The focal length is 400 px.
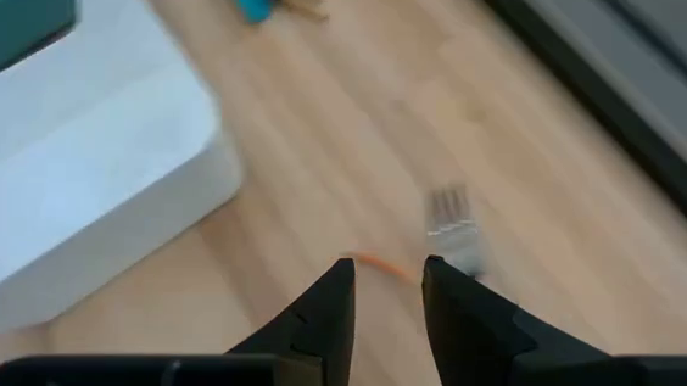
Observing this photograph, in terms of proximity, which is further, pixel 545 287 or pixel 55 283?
pixel 545 287

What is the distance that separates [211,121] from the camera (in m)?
0.205

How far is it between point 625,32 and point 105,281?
1.344 ft

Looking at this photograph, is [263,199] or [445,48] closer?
[263,199]

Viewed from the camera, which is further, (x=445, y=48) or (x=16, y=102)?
(x=445, y=48)

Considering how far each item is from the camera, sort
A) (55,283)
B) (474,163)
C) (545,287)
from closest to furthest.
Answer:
(55,283) → (545,287) → (474,163)

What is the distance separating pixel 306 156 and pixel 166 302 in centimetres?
13.3

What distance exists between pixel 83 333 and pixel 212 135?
0.163m

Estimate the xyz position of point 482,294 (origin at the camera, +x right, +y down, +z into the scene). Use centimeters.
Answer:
(2.9, 2.1, 8.1)

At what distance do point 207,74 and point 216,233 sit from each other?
12.7 centimetres

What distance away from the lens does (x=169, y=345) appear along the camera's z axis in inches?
9.70

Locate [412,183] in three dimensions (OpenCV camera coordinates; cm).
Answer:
(4.8, -0.7, 27.3)

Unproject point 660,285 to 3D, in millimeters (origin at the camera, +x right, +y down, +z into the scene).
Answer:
(203, 59, 242)

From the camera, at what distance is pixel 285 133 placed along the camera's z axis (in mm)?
289

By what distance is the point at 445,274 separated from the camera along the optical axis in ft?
0.304

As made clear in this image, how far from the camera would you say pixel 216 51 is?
31.5 cm

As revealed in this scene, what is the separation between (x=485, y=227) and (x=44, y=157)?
27.7 cm

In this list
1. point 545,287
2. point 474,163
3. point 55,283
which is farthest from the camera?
point 474,163

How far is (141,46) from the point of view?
245 millimetres

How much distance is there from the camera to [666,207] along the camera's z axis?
25.7 centimetres

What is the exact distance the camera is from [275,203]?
0.272 metres

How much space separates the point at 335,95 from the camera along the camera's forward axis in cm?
29.7

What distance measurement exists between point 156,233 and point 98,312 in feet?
0.225
